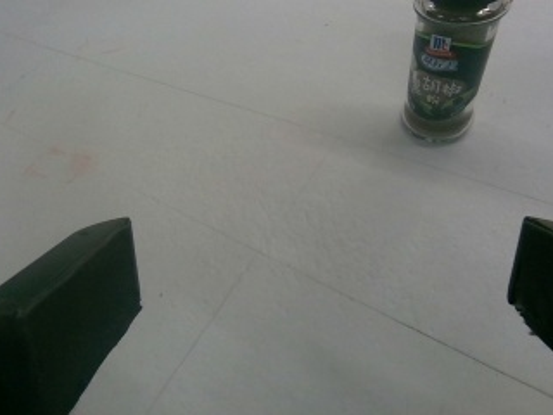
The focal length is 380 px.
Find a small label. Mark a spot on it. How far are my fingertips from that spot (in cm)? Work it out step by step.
Where the fingertips would meet: at (317, 229), depth: about 11.2 cm
Small label: at (448, 64), depth: about 18.4 cm
Ahead = object depth - fingertip depth = 18.4 - 11.2 = 7.2 cm
Right of the fingertips: about 7.0 cm
Down from the fingertips: about -7.6 cm
Distance = sqrt(ahead^2 + right^2 + down^2) = sqrt(7.2^2 + 7.0^2 + (-7.6)^2) = 12.6 cm
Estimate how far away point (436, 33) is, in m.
0.174
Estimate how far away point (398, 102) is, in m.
0.254
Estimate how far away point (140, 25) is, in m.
0.369
